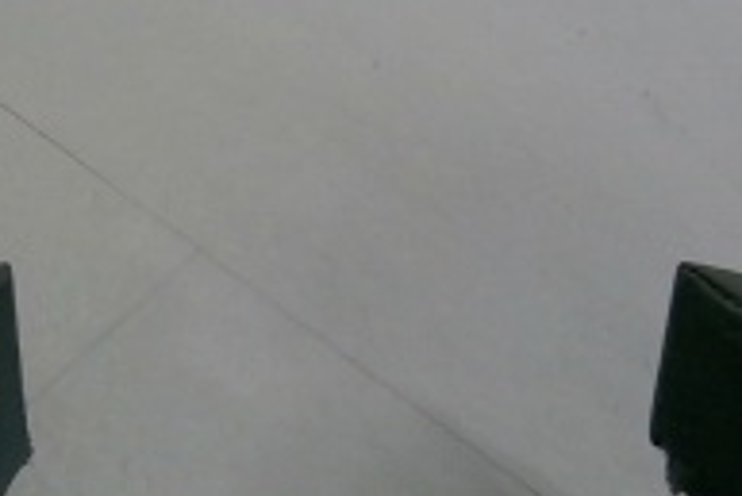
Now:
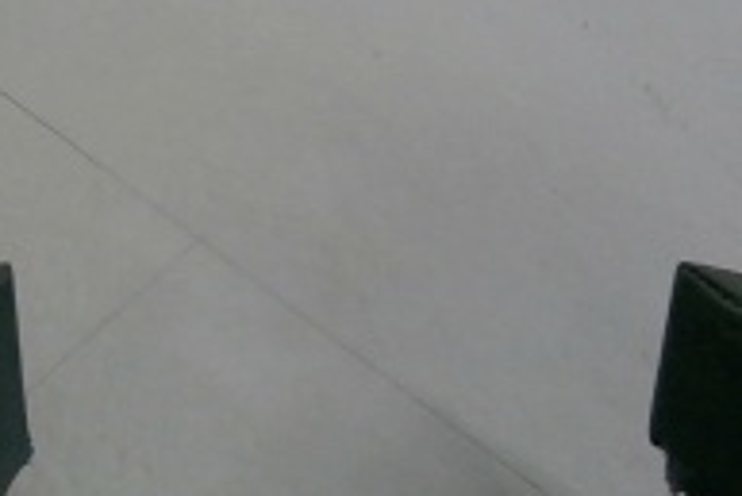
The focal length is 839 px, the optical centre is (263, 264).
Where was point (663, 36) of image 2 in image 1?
[660, 42]
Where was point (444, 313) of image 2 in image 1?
[443, 321]
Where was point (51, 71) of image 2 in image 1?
[52, 83]
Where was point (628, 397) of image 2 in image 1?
[628, 404]
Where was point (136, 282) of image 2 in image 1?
[137, 293]
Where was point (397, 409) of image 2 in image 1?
[398, 417]
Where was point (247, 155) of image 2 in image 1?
[247, 165]
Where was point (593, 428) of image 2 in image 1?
[594, 435]
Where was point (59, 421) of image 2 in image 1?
[61, 432]
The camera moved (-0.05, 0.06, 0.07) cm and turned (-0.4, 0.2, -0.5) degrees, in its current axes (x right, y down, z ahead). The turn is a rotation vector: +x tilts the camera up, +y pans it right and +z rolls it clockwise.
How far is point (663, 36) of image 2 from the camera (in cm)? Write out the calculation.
In image 1: (660, 42)
Lens distortion: small
Corrected for the turn = (660, 42) rotated by (0.4, -0.2, 0.5) degrees = (659, 40)
Parallax in x = 659 - 663 = -4 px, too small to triangulate
Depth: about 18.2 cm
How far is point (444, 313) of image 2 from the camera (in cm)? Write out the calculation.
In image 1: (443, 321)
Lens distortion: small
Corrected for the turn = (443, 321) rotated by (0.4, -0.2, 0.5) degrees = (439, 317)
Parallax in x = 439 - 444 = -5 px, too small to triangulate
Depth: about 14.7 cm
